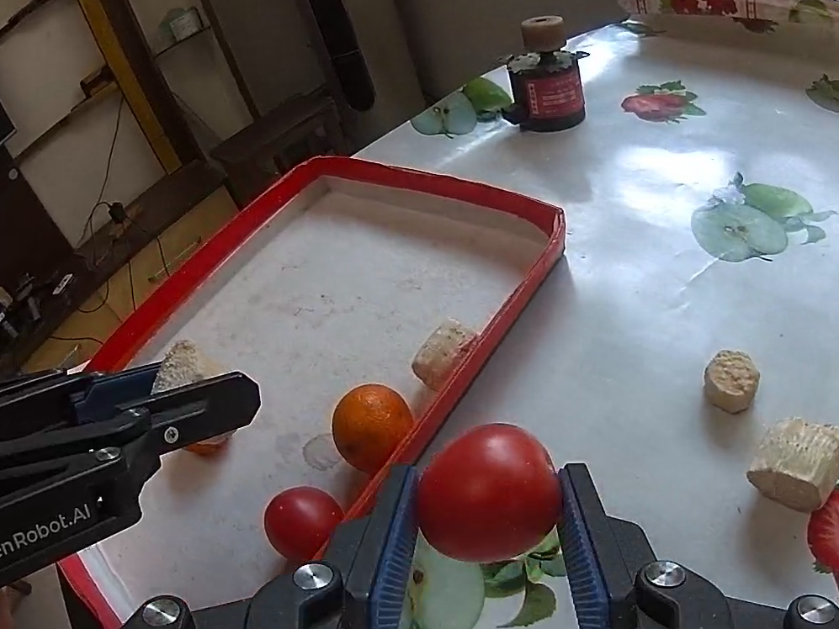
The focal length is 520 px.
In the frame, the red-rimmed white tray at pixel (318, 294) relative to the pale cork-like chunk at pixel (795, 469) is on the left.
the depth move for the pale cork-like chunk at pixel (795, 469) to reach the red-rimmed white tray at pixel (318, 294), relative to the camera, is farther
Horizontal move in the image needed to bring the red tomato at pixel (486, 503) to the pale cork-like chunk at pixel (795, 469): right.
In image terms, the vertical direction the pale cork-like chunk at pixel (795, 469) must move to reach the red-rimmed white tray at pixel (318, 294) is up.
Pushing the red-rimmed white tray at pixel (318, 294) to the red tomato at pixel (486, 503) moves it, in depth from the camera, closer
